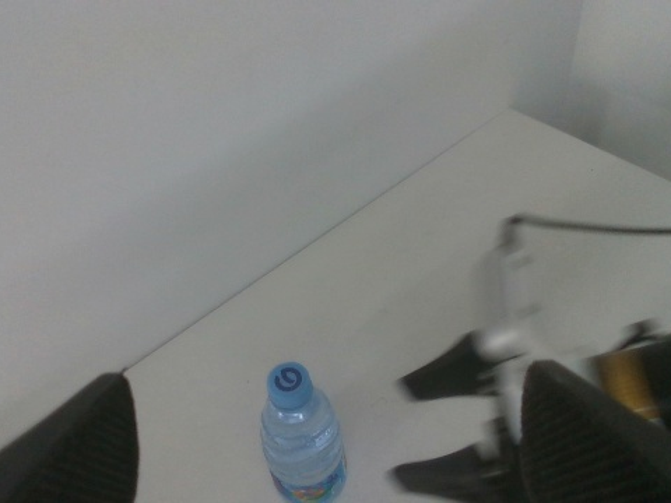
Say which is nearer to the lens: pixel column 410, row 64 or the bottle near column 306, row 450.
The bottle near column 306, row 450
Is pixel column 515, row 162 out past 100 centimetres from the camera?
No
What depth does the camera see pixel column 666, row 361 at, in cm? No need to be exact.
Approximately 36 centimetres
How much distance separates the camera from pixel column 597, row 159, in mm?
Approximately 816 millimetres
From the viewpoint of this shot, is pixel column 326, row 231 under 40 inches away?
Yes
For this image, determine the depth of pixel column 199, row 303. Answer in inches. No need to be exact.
Approximately 28 inches
